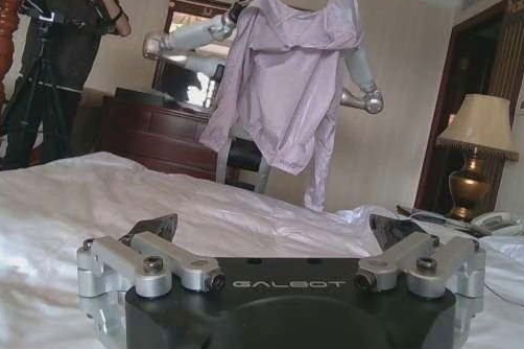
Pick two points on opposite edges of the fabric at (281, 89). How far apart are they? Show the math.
Actual size ≈ 42.2 cm
Edges: (224, 76), (338, 102)
Size in pixels = √((338 - 224)² + (102 - 76)²) = 117 px
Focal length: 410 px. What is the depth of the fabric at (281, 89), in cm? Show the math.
Distance from the camera = focal length × actual size / size in pixels = 410 × 42.2 / 117 = 147.9 cm
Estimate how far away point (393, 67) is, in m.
3.66
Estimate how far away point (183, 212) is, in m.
1.13
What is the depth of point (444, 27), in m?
3.64
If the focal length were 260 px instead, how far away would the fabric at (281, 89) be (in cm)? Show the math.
Distance from the camera = focal length × actual size / size in pixels = 260 × 42.2 / 117 = 93.8 cm
